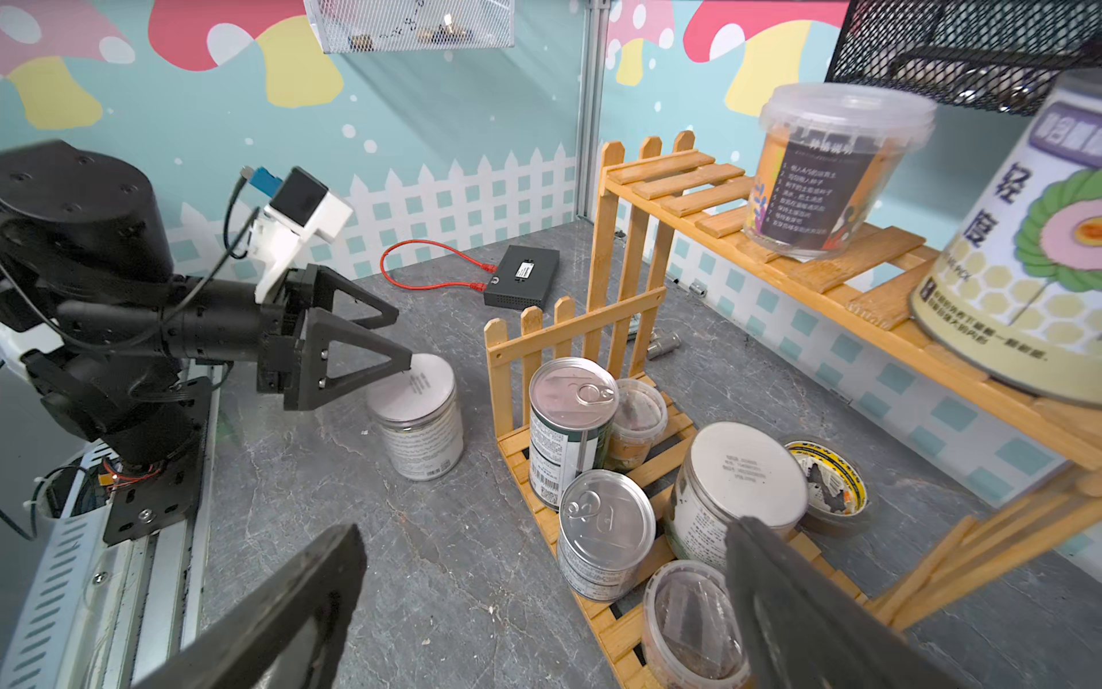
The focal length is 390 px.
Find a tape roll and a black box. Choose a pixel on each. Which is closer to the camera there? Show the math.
Tape roll: at (839, 491), depth ≈ 40.5 cm
Black box: at (518, 288), depth ≈ 64.5 cm
Compare the depths: 40.5 < 64.5
Closer: tape roll
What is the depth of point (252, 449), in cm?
44.0
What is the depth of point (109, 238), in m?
0.22
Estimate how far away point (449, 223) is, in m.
0.80
